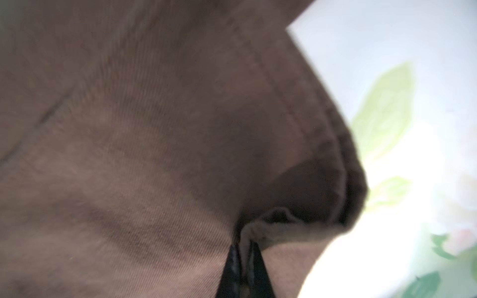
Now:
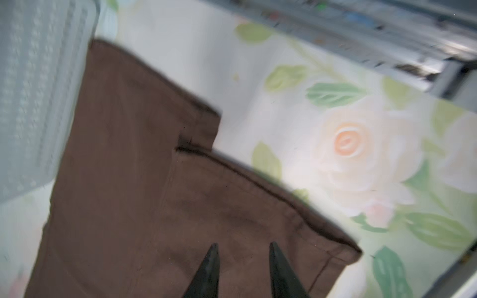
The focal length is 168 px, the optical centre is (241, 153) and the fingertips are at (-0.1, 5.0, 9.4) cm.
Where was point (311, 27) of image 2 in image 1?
out of view
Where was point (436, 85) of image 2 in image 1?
out of view
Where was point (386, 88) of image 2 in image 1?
out of view
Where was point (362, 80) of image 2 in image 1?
out of view
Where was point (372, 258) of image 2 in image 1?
[415, 279]
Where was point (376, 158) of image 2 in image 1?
out of view
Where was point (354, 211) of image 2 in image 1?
[441, 230]
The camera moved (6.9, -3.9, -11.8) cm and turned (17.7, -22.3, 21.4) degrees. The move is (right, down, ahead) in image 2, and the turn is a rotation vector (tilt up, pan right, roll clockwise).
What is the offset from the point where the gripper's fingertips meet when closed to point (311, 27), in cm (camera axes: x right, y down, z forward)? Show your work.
Match in image 1: out of view, so can't triangulate
Estimated depth ≈ 17.3 cm
Right of the camera ≈ 7.2 cm
Down from the camera ≈ -12.2 cm
Offset = (right, down, depth) - fingertips = (7.2, -12.2, 17.3) - (-0.1, 5.0, 9.4) = (7.3, -17.2, 7.9) cm
Between the fingers? no
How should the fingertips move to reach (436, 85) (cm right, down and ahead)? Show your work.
Match in image 1: out of view, so can't triangulate
Estimated depth ≈ 14.6 cm
Right of the camera ≈ 17.0 cm
Down from the camera ≈ -5.7 cm
Offset = (right, down, depth) - fingertips = (17.0, -5.7, 14.6) - (-0.1, 5.0, 9.4) = (17.1, -10.7, 5.2) cm
Between the fingers? no
